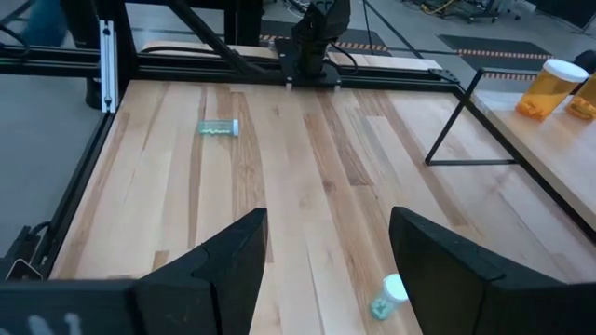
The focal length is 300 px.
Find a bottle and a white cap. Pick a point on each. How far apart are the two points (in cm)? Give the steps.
Bottle: at (211, 127), depth: about 50.7 cm
White cap: at (394, 288), depth: about 28.9 cm
Difference in the image plane: about 30.4 cm
Depth difference = 50.7 - 28.9 = 21.8 cm
Straight-line distance = sqrt(difference in the image plane^2 + depth difference^2) = sqrt(30.4^2 + 21.8^2) = 37.4 cm
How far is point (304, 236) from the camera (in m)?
0.387
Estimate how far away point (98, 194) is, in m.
0.385
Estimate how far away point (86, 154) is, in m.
0.427
